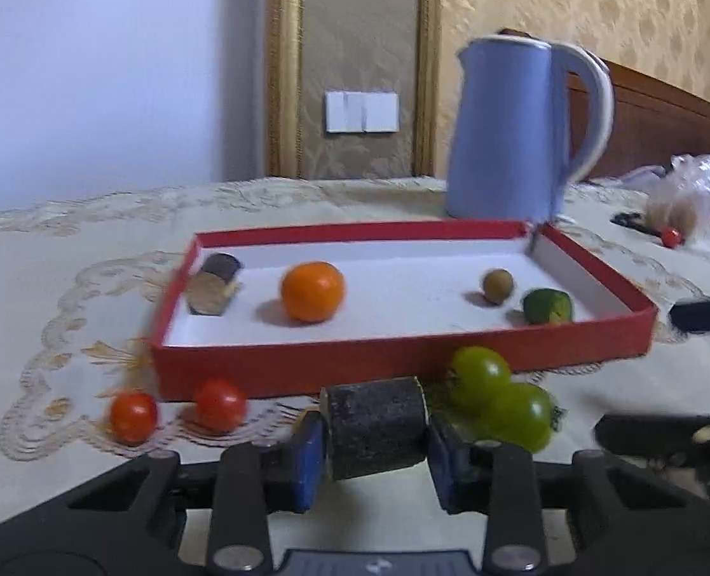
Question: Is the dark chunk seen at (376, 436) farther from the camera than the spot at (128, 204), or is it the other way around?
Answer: The spot at (128, 204).

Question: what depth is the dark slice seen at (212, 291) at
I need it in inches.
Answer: 12.3 in.

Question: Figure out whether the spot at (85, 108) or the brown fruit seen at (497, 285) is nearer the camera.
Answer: The brown fruit seen at (497, 285).

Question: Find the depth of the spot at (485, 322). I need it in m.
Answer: 0.322 m.

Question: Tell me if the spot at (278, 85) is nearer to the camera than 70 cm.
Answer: No.

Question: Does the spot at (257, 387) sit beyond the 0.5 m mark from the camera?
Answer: No.

